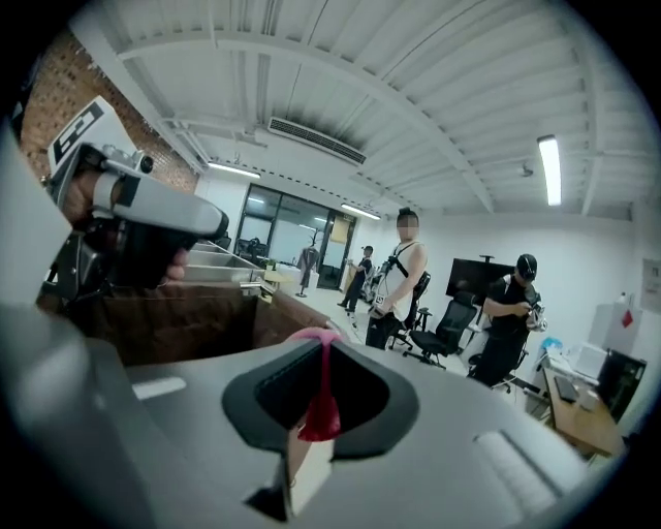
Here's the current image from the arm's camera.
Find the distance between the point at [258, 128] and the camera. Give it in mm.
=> 1938
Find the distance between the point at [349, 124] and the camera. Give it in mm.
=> 1976
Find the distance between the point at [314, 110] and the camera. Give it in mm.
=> 1776
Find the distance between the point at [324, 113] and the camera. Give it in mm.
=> 1813
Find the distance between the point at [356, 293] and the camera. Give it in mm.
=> 3378
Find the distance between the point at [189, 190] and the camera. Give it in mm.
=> 3099
